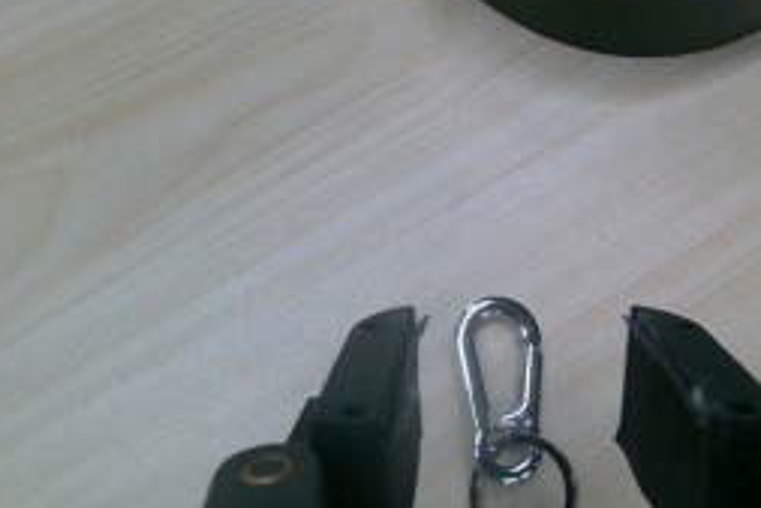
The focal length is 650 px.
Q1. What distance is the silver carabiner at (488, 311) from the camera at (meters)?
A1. 0.176 m

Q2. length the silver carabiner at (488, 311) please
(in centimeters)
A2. 4.9 cm

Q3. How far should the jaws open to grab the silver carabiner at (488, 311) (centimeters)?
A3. 1.9 cm

